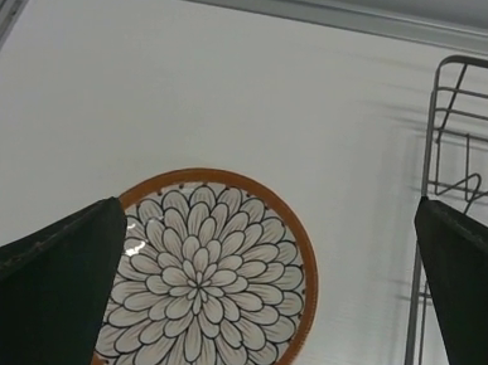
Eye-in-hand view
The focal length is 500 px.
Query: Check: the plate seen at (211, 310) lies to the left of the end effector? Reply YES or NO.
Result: YES.
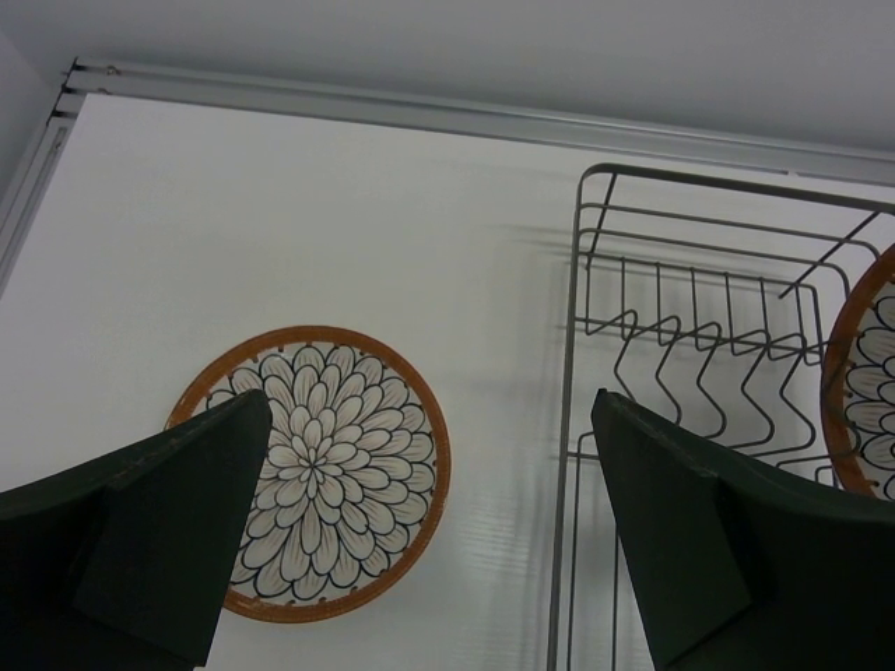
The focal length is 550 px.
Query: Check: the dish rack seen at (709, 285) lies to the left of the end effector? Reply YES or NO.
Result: NO.
